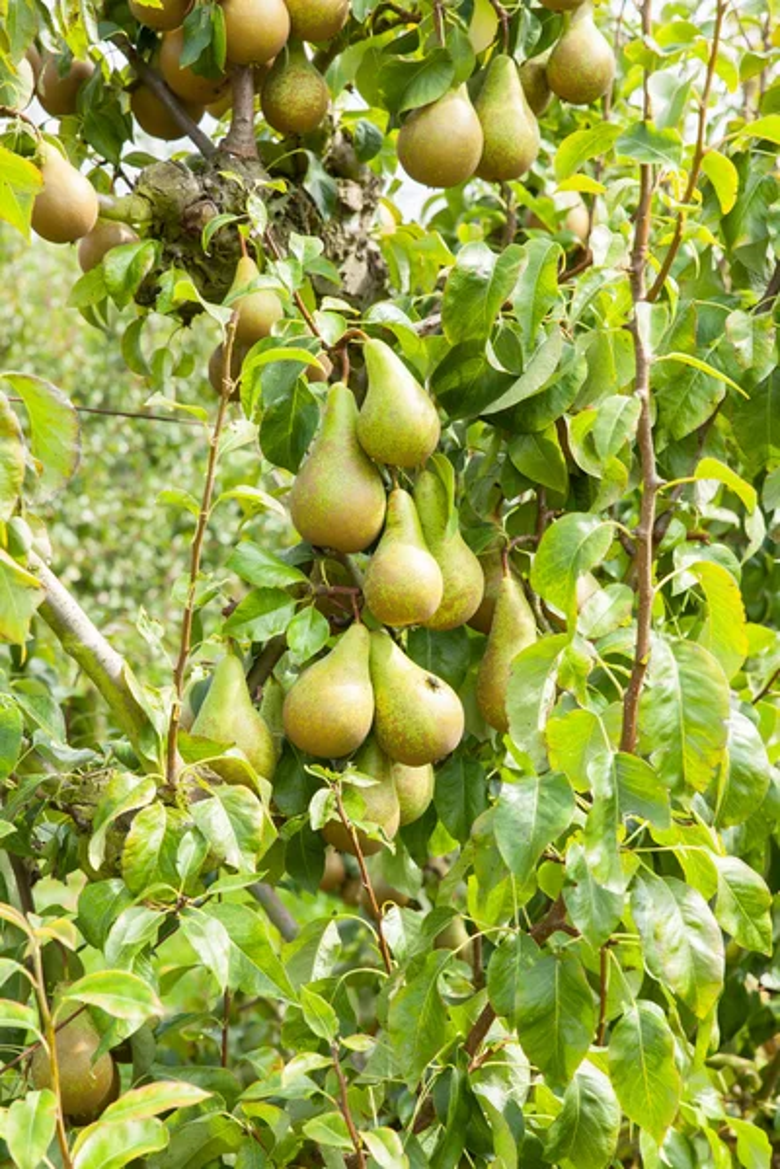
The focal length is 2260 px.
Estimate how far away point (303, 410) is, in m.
1.48
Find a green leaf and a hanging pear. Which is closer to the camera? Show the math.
Green leaf: at (646, 1068), depth ~ 125.2 cm
Hanging pear: at (338, 484), depth ~ 143.5 cm
Depths: 125.2 < 143.5
Closer: green leaf
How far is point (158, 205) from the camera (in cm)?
165.9
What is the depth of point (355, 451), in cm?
144.9
